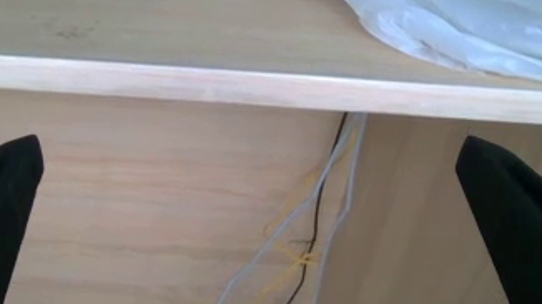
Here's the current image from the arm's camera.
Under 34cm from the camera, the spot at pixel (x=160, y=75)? Yes.
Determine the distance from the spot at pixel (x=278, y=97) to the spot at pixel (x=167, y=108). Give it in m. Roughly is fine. 0.58
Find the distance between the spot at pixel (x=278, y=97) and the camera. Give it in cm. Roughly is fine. 28
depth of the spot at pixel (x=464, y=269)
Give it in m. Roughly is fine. 0.55
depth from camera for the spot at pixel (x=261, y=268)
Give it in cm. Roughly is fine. 103
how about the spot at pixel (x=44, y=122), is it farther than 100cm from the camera No.
